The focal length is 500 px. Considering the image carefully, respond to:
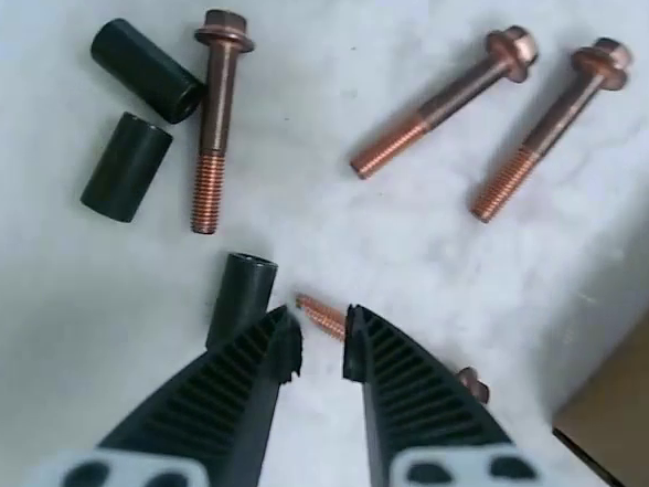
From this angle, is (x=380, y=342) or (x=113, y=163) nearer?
(x=380, y=342)

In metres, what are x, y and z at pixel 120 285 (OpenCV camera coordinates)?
(-0.074, 0.015, 0.184)

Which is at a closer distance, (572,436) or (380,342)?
(380,342)

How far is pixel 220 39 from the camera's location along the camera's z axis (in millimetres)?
164

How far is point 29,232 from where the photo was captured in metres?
0.181

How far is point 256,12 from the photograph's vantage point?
182 millimetres

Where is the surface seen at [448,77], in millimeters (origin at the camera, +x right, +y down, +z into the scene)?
(47, -62, 185)

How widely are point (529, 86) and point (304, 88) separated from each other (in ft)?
0.279

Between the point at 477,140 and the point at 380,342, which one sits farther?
the point at 477,140

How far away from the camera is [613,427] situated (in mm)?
164

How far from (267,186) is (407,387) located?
0.346 ft

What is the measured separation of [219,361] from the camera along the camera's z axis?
10.9 centimetres

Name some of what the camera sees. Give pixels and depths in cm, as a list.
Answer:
- bolt [318,311]: 18.0 cm

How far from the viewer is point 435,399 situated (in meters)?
0.095

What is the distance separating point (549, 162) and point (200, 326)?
0.145 meters

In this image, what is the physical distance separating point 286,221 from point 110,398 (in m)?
0.091

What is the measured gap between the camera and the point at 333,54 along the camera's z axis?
18.3cm

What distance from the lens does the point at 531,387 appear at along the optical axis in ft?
0.629
